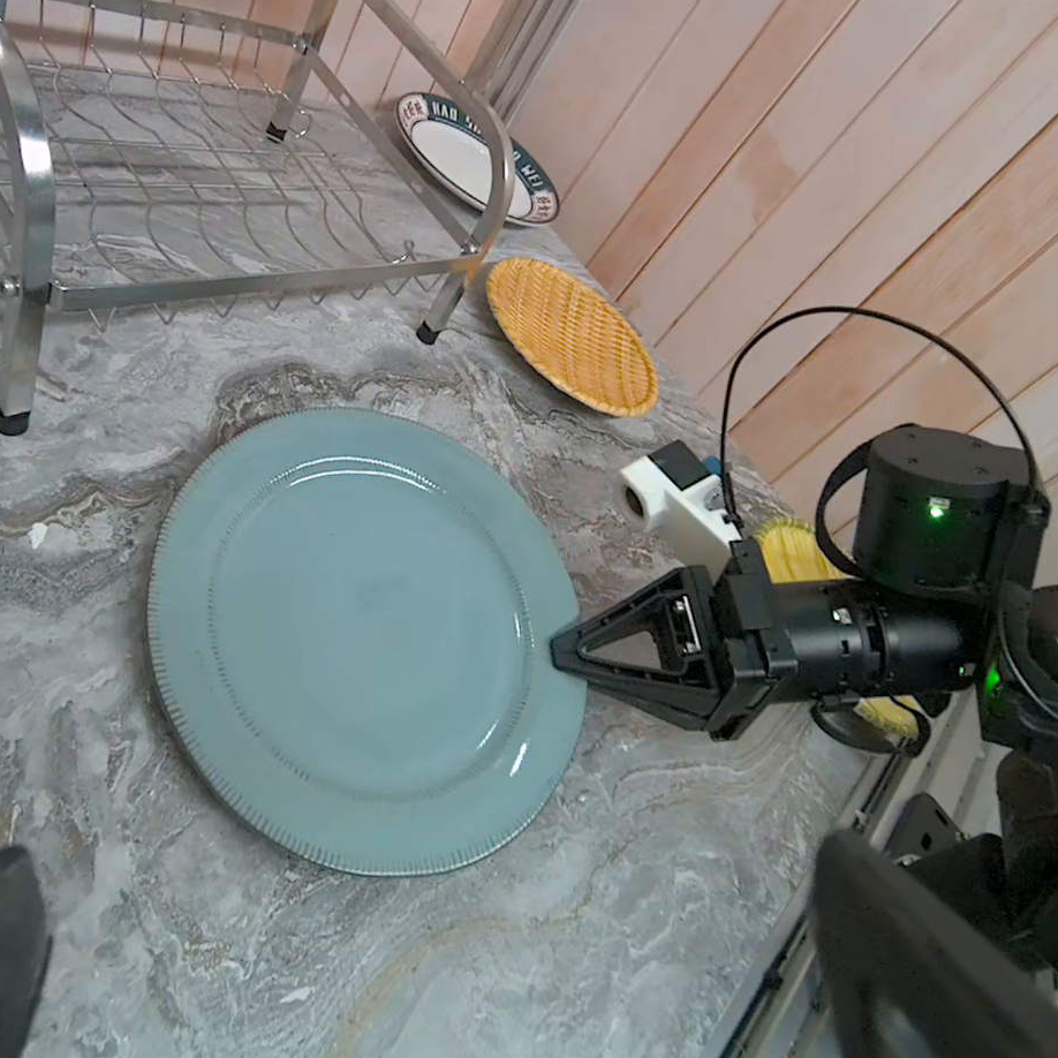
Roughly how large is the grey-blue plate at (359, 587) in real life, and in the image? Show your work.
Actual span ≈ 23.5 cm
Opposite edges: (367, 410), (367, 874)
Span in pixels = 874 - 410 = 464 px
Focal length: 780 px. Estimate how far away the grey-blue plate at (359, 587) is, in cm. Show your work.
Distance from the camera = focal length · actual span / span in pixels = 780 · 23.5 / 464 = 39.5 cm
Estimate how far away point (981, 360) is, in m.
0.670
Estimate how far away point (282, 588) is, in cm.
38.3
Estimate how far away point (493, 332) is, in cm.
63.7
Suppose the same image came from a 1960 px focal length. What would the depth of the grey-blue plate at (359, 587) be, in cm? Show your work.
Distance from the camera = focal length · actual span / span in pixels = 1960 · 23.5 / 464 = 99.3 cm
